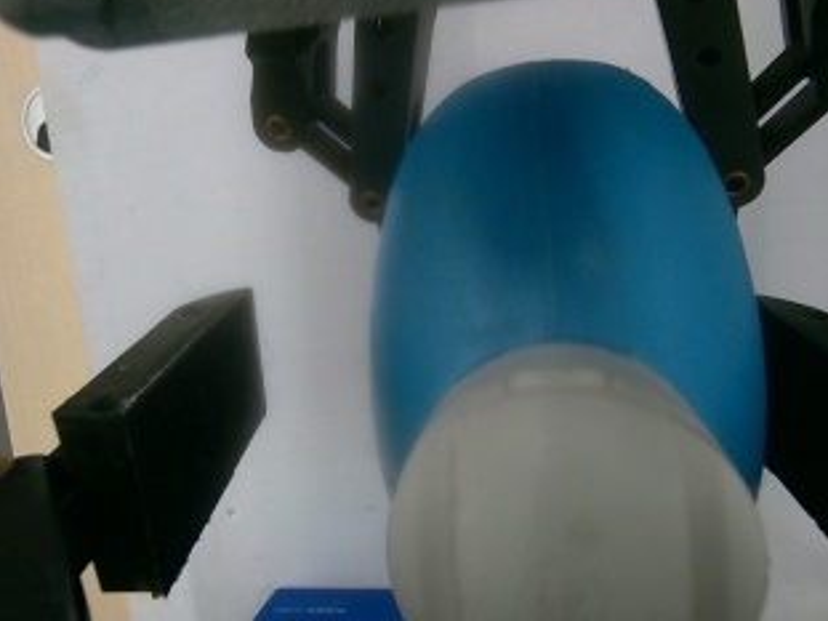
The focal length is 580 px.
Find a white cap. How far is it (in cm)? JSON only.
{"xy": [573, 507], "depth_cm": 3.7}
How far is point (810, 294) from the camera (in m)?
0.336
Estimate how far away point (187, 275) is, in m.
0.389
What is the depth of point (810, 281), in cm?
33.5
